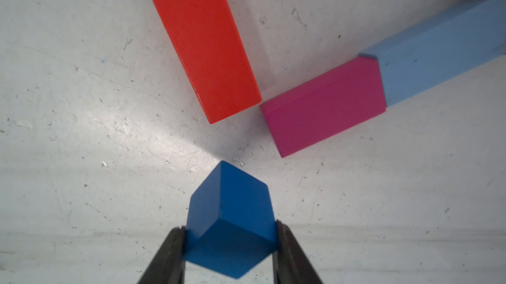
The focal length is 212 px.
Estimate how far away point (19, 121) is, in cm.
11.9
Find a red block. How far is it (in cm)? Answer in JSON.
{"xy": [206, 46], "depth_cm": 9.8}
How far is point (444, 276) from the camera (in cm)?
18.3
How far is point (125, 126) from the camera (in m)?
0.124
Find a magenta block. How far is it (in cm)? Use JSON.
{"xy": [324, 105], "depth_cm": 11.0}
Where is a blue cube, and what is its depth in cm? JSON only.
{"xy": [230, 210], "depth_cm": 8.1}
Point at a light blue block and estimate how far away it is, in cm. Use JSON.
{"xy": [439, 49], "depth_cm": 10.5}
